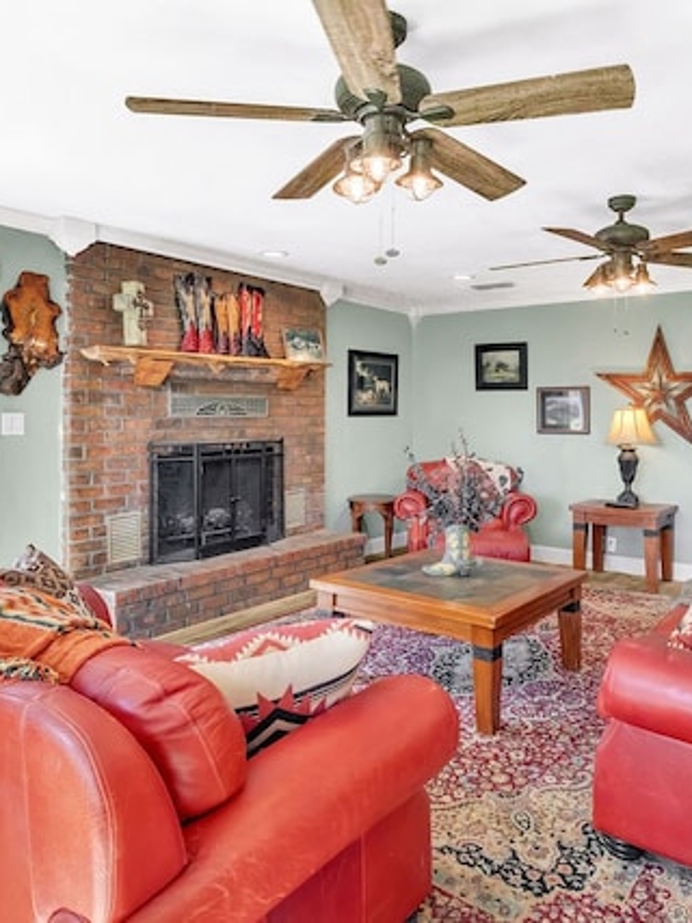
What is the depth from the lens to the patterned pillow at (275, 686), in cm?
142.3
